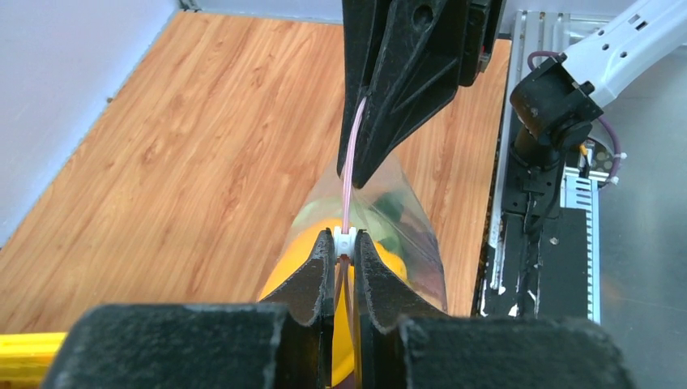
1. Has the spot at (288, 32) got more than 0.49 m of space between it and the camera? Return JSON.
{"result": true}
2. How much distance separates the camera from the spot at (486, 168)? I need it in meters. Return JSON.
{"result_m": 0.503}
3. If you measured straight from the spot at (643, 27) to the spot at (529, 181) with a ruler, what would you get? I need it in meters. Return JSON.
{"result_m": 0.204}
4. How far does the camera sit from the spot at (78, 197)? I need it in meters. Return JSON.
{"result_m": 0.576}
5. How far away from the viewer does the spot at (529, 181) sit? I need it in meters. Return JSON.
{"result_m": 0.474}
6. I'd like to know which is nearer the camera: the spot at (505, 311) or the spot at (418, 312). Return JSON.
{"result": "spot at (418, 312)"}
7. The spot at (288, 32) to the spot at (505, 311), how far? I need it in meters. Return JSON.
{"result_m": 0.627}
